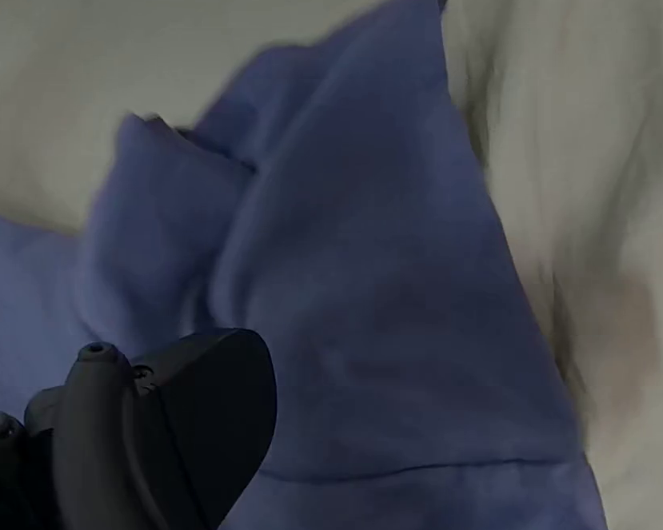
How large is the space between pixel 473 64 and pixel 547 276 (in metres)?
0.094

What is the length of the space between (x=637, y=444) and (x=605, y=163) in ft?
0.315

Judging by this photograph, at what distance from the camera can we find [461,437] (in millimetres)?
127

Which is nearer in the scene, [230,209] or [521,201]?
[521,201]

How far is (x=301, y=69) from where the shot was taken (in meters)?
0.179

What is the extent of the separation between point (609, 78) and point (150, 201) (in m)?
0.190

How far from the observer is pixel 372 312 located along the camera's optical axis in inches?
5.64

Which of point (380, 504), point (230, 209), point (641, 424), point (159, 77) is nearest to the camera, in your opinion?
point (641, 424)

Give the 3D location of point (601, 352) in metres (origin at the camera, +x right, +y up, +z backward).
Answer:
(0.077, -0.031, -0.120)

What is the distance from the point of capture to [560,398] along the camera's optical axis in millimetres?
120

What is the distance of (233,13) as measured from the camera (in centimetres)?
23.3

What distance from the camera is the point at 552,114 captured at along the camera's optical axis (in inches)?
5.75

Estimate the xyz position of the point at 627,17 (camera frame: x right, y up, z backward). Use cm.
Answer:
(12.5, 10.5, -14.5)

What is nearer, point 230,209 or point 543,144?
point 543,144

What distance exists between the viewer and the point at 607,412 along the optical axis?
0.379 ft

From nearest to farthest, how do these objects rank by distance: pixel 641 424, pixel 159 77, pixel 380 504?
pixel 641 424, pixel 380 504, pixel 159 77

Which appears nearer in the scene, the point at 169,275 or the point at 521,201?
the point at 521,201

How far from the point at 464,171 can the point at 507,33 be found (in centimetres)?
7.4

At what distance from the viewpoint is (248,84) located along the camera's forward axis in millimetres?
187

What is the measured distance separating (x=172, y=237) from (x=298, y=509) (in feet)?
0.341

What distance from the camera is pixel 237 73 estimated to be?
209mm

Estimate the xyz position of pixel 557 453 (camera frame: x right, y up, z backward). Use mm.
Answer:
(59, -58, -116)

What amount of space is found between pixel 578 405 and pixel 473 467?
0.118 ft
